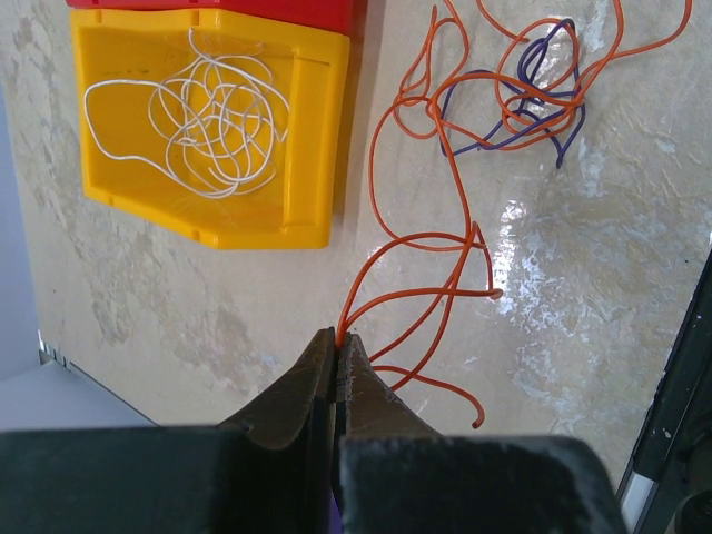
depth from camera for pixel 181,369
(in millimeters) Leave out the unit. 436
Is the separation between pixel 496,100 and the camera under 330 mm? yes
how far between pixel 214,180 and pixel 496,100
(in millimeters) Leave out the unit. 214
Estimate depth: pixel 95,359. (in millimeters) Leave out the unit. 540
